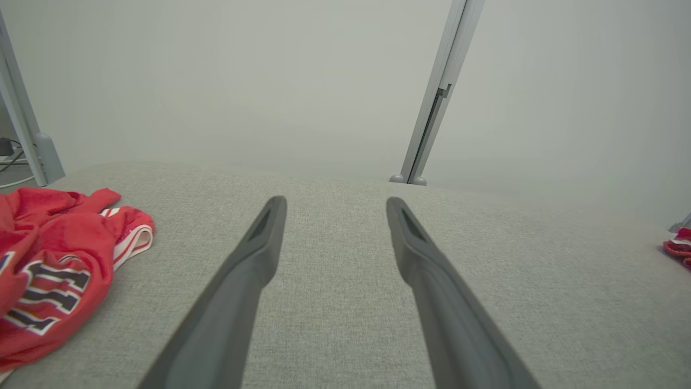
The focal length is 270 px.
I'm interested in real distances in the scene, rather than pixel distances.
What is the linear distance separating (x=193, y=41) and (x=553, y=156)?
98.2cm

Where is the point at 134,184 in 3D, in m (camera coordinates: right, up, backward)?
(-0.272, 0.006, -0.337)

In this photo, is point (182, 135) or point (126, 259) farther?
point (182, 135)

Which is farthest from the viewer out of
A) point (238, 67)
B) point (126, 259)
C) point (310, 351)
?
point (238, 67)

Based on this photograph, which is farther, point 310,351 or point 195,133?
point 195,133

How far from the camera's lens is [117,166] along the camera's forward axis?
388mm

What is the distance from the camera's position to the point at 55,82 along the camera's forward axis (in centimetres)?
58.9

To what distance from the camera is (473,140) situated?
0.713 meters

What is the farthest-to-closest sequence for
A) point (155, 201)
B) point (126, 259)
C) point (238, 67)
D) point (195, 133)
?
point (195, 133), point (238, 67), point (155, 201), point (126, 259)

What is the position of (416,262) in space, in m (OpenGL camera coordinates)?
(0.021, -0.022, -0.077)

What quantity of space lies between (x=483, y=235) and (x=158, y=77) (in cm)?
73.6

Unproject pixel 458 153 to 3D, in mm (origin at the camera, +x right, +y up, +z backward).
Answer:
(321, 99, -733)

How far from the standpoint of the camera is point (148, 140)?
675 mm

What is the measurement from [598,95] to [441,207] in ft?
2.126

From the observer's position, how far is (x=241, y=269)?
7.2cm

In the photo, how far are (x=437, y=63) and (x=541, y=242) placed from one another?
0.456m

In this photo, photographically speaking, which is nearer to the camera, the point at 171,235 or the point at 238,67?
the point at 171,235

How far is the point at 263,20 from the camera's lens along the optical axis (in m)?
0.552

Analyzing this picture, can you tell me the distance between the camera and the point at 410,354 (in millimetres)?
194

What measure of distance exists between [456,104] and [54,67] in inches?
37.98

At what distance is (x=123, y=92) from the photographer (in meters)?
0.612

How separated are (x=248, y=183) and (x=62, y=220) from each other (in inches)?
7.73

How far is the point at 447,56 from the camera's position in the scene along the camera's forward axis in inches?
23.93
